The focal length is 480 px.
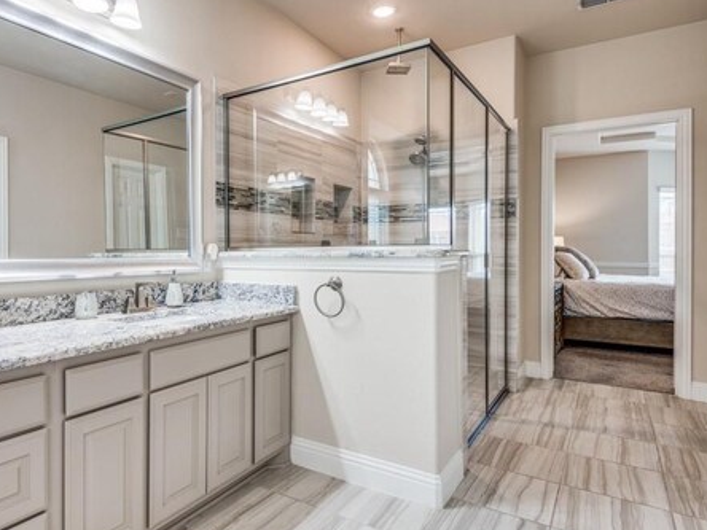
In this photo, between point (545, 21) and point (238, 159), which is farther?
point (545, 21)

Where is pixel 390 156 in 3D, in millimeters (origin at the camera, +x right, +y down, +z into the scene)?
(250, -771, 3433)

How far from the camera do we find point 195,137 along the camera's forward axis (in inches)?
94.4

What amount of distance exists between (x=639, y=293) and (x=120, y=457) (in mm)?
5111

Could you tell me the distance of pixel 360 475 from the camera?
222cm

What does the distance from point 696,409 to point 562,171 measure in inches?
219

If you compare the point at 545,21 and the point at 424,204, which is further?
the point at 545,21

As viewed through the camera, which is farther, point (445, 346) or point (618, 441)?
point (618, 441)

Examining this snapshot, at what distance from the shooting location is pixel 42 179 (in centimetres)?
173

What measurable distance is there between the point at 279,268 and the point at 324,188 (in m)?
1.13

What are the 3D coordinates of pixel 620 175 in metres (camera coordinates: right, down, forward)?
(4.07, -1.40, 7.97)

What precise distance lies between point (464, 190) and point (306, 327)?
1191 millimetres

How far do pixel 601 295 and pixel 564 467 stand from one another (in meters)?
3.18

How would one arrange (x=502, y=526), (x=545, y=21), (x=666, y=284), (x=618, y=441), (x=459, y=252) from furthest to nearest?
(x=666, y=284)
(x=545, y=21)
(x=618, y=441)
(x=459, y=252)
(x=502, y=526)

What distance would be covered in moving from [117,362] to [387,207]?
83.6 inches

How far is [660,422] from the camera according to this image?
10.6ft

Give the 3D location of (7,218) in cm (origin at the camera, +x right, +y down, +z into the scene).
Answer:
(-127, -17, 161)

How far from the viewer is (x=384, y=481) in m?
2.17

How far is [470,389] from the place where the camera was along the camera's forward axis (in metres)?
2.67

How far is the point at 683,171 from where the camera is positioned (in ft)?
12.1

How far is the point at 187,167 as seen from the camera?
2373 millimetres

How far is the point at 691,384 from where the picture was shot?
12.2 feet

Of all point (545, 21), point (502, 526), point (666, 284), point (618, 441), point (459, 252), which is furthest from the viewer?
point (666, 284)
